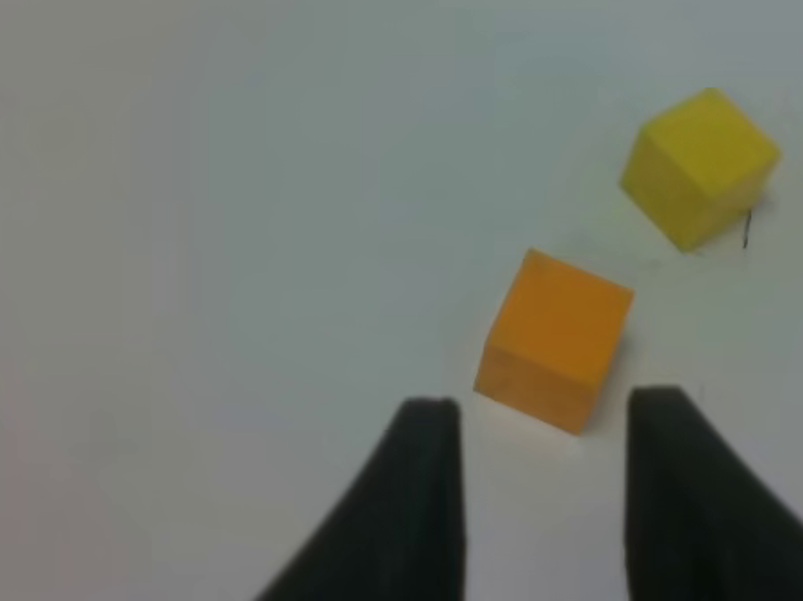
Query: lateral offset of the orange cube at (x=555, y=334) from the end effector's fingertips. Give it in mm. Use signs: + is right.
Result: +23
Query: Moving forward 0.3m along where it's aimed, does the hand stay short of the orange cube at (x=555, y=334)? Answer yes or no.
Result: No.
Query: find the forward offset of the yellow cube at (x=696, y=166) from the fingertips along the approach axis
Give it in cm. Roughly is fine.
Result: 28
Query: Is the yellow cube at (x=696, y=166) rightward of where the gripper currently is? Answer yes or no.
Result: Yes.
